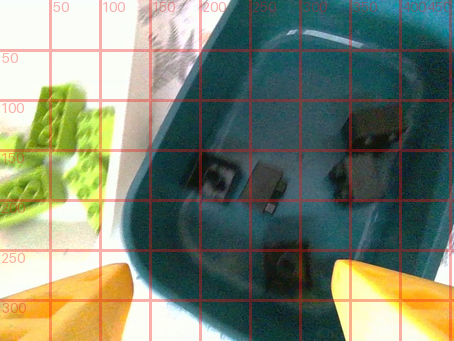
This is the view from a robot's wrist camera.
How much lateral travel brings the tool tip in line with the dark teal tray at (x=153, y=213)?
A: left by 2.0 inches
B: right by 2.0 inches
A
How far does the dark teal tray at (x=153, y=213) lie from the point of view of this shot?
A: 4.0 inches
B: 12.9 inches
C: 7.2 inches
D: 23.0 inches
C
